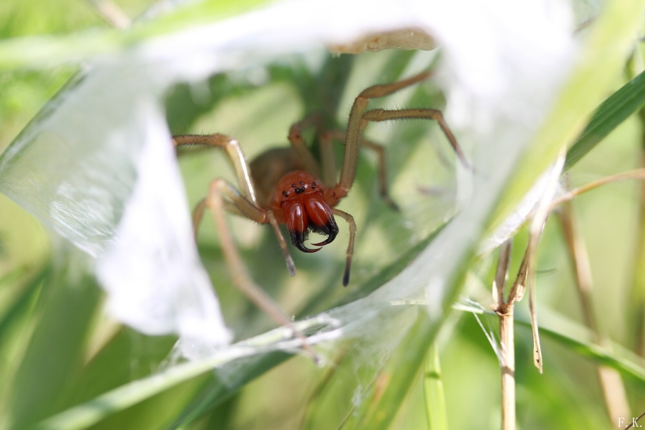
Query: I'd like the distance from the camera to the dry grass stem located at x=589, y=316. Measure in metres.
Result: 0.063 meters
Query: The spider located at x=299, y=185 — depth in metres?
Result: 0.062 meters
